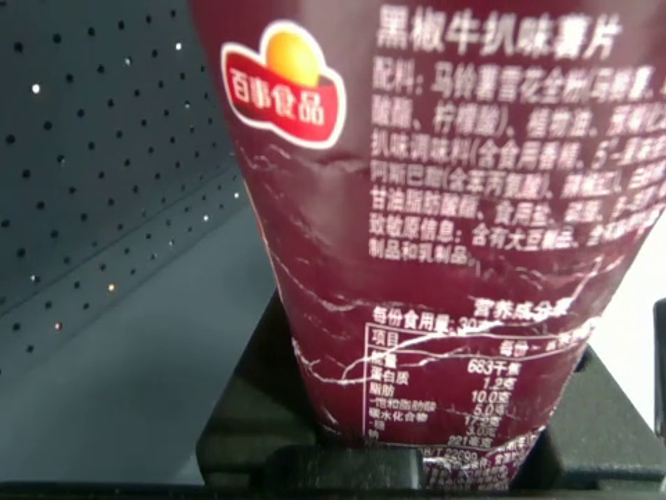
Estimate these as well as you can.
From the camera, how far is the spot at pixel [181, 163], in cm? 43.6
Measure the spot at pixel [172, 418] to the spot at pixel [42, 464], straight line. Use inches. 3.0
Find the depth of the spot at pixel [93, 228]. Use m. 0.369
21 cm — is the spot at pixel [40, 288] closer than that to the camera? No.
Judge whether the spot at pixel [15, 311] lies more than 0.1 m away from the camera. Yes.
